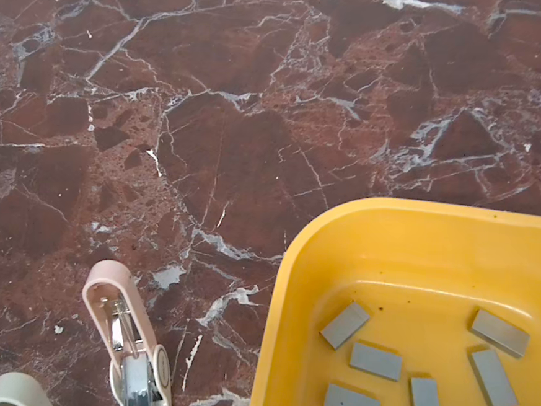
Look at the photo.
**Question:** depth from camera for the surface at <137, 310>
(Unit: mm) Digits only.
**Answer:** 207

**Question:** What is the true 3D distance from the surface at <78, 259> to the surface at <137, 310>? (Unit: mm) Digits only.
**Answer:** 100

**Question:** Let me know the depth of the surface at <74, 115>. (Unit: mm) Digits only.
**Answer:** 350

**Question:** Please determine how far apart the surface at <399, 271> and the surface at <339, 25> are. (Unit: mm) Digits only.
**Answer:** 219

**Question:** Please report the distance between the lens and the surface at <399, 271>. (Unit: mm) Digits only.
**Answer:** 246

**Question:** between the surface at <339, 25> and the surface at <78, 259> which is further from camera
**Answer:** surface at <339, 25>

